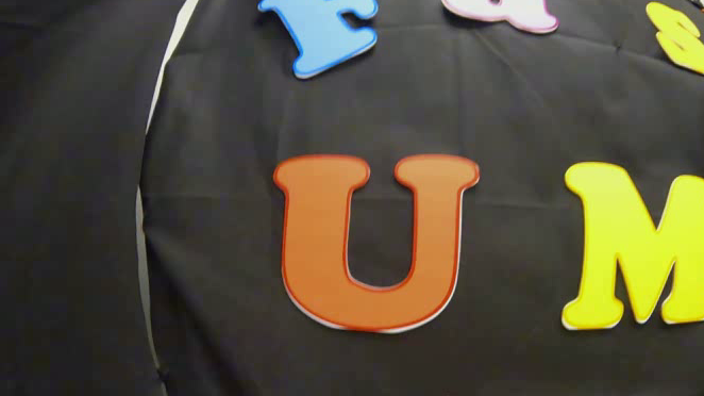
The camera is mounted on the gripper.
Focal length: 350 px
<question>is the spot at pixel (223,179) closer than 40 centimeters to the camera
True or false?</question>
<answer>False</answer>
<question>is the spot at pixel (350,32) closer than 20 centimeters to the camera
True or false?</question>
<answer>False</answer>
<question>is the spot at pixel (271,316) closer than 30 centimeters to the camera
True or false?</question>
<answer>False</answer>
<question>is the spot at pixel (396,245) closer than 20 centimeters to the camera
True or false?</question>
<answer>False</answer>
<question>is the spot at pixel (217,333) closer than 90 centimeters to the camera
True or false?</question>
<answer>True</answer>
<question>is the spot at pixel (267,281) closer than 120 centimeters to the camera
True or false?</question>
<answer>True</answer>
